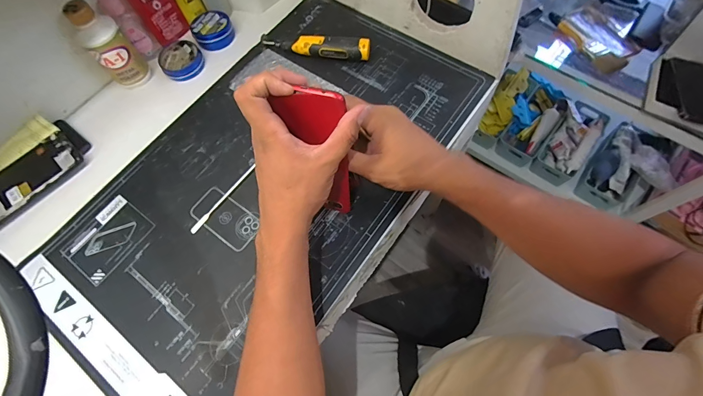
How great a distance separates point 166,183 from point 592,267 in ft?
1.667

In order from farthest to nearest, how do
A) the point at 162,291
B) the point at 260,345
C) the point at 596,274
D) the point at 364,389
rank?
the point at 364,389, the point at 162,291, the point at 596,274, the point at 260,345

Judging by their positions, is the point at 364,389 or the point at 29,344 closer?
the point at 29,344

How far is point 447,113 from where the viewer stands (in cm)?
46.2

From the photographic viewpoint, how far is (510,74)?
0.960 meters

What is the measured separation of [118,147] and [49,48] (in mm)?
157

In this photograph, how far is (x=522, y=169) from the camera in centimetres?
93.2

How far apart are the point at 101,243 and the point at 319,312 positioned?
28.4 centimetres

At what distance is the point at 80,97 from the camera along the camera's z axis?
0.507 m

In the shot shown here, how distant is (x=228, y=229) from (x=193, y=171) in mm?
102

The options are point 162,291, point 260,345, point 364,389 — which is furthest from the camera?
point 364,389

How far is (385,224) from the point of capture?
41.4 centimetres

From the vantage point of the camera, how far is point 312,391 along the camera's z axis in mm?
296

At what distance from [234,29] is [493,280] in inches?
24.87

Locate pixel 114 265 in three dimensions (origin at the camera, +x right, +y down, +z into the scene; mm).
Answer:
(-286, 82, 406)

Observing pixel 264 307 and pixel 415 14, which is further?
pixel 415 14

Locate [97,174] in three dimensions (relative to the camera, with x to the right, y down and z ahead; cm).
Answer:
(-39.7, -3.6, 52.8)

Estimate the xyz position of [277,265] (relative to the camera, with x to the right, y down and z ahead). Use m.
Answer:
(-0.066, 0.061, 0.304)

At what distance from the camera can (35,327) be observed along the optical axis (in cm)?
18.7

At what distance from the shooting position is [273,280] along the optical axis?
0.303 meters

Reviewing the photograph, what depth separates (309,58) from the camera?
1.656 feet

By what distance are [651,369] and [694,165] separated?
0.984 metres
